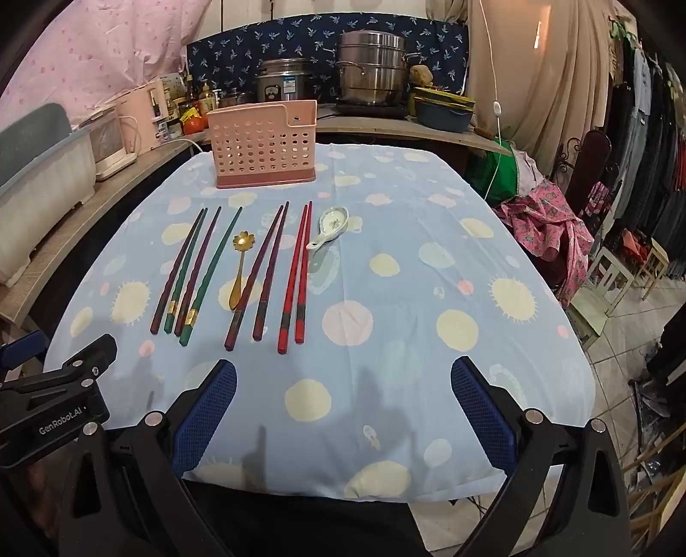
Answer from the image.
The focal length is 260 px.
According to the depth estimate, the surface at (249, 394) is 18.5cm from the camera.
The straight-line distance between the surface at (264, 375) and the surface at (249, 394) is 2.0cm.
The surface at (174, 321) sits 22.9cm from the camera.
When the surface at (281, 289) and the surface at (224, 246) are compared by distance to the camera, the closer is the surface at (281, 289).
